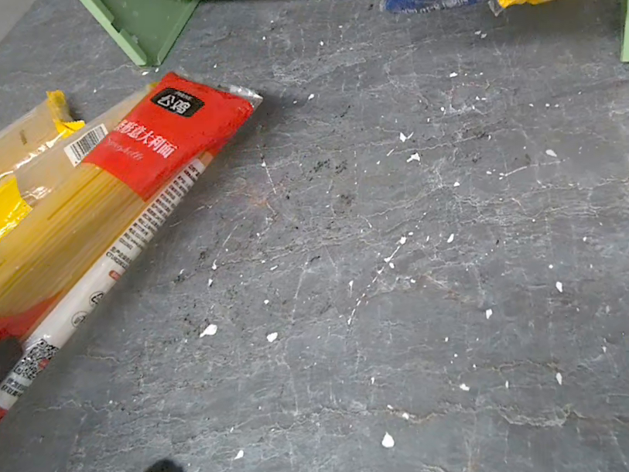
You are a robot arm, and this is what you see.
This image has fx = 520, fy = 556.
<question>Does pixel (140, 367) lie farther from the camera than pixel (296, 460)?</question>
<answer>Yes.</answer>
<question>How far are pixel (296, 460) and pixel (140, 367) from each other? [cm] Reply in plain English.</question>
<answer>approx 14.6 centimeters</answer>
<question>Checking: how far is pixel (326, 302) from pixel (308, 426)? [cm] Reply in plain English.</question>
<answer>Approximately 7.9 centimeters.</answer>
<question>How far is pixel (26, 427) from me, looking through this camera? [cm] Reply in plain English.</question>
<answer>Roughly 44.9 centimeters.</answer>
<question>Estimate how far pixel (26, 427) lies from pixel (292, 11) in the physical scene. [cm] Reply in plain English.</question>
<answer>~41.6 centimeters</answer>
<question>Report the depth value at pixel (326, 302). [cm] Reply in plain English.</question>
<answer>39.3 centimeters from the camera.</answer>
